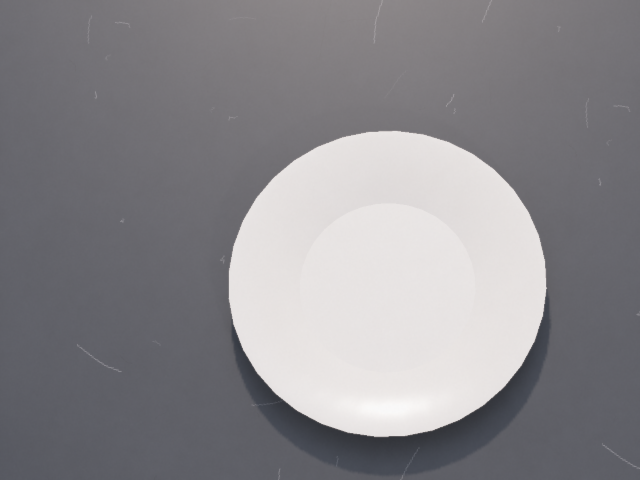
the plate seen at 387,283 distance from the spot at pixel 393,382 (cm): 4.9
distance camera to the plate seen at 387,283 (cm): 89.8
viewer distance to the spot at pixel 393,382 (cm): 88.1
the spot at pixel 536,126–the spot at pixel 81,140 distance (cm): 22.5
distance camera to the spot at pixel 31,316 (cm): 90.9
